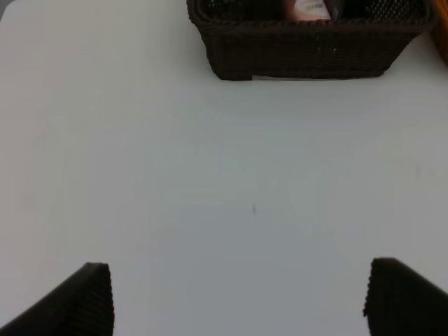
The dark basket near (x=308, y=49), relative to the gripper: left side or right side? right
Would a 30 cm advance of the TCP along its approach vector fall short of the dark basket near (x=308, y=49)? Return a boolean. true
